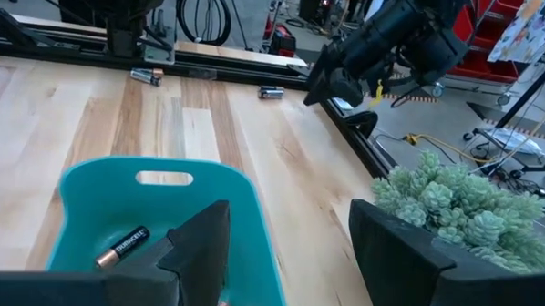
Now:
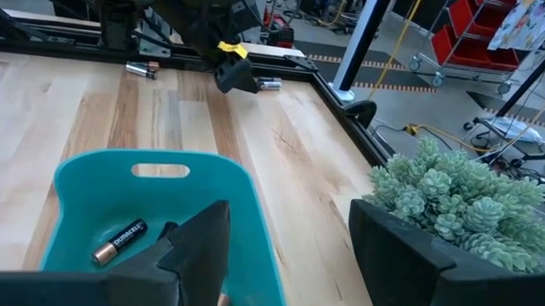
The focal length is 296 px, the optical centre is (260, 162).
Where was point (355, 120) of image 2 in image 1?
[357, 130]
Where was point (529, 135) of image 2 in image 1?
[528, 147]
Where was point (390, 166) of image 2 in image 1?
[391, 177]
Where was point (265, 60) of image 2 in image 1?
[268, 69]
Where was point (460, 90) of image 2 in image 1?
[460, 101]
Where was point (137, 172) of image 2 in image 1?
[140, 179]
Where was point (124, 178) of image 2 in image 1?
[127, 184]
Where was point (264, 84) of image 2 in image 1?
[267, 92]
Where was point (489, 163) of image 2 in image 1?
[489, 174]
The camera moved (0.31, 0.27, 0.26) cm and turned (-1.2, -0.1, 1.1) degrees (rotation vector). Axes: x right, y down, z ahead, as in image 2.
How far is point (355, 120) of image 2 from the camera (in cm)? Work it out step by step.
Same point in image 1: (357, 130)
Lens distortion: small
With the camera's turn undone = (357, 130) rotated by (1.2, 0.1, -1.1) degrees = (357, 122)
Shift in x = 357 - 355 = 2 px, too small to triangulate
Depth by eye ≈ 50.0 cm
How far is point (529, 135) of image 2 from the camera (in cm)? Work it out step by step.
Same point in image 1: (528, 147)
Lens distortion: small
With the camera's turn undone = (528, 147) rotated by (1.2, 0.1, -1.1) degrees = (529, 136)
Shift in y = 136 - 135 = 1 px, too small to triangulate
Depth by eye ≈ 245.9 cm
